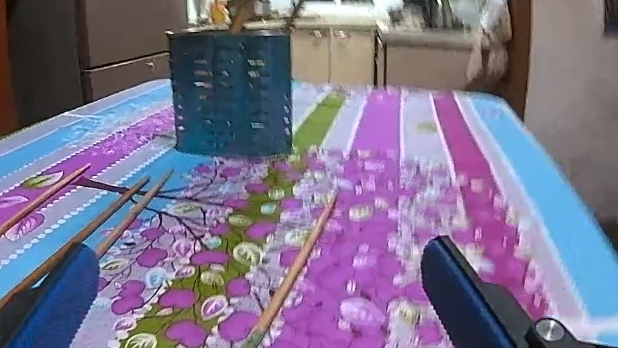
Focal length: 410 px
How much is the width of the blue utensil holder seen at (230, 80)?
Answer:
0.138 m
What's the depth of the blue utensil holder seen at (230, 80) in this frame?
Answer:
0.444 m
